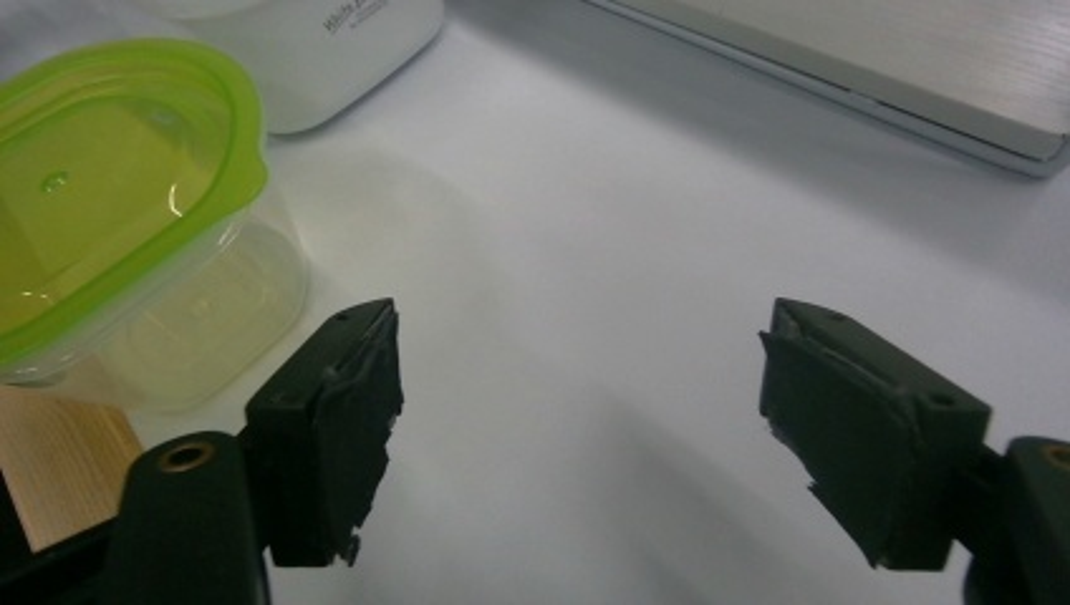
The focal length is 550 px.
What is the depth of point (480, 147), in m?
0.210
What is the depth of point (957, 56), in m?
0.182
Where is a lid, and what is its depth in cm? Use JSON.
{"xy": [132, 162], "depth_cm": 15.0}
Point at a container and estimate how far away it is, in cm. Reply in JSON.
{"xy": [155, 270], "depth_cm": 11.8}
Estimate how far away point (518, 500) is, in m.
0.139
